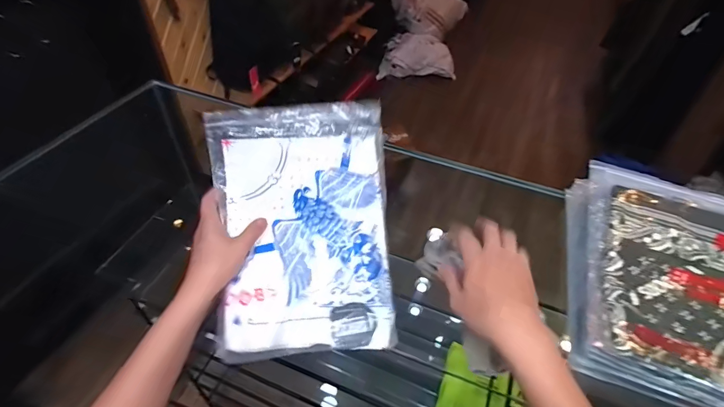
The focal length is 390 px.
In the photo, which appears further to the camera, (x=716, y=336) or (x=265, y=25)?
(x=265, y=25)

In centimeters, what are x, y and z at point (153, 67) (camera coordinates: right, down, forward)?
(-85.9, -56.1, 158.9)

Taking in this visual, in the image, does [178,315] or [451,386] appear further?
[451,386]

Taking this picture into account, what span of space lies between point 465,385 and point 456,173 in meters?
1.394

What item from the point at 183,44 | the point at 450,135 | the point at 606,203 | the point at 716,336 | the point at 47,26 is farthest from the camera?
the point at 450,135

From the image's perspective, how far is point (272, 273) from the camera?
0.512 m

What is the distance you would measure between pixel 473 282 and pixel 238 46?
1.815 meters

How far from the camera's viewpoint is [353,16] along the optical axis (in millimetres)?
2610

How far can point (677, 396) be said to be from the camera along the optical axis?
44.8 centimetres

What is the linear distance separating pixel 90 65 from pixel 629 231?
5.650 ft

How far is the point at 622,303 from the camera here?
48.0cm

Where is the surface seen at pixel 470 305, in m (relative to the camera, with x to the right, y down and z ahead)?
(0.118, 0.111, 0.418)

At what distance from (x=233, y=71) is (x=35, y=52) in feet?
2.675

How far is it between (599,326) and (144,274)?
141.1 cm

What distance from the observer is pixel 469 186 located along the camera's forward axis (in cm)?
218.9

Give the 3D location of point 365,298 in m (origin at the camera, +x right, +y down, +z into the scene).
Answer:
(0.005, 0.128, 0.518)

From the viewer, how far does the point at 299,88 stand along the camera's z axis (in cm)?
234.0

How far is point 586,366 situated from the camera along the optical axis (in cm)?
46.5

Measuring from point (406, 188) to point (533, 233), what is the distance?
768mm

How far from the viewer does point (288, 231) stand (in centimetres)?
55.1

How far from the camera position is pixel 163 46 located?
1.579 meters

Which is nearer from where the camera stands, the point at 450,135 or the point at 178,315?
the point at 178,315

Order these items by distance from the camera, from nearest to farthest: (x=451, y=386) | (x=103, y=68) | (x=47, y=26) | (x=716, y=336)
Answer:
(x=716, y=336)
(x=451, y=386)
(x=47, y=26)
(x=103, y=68)
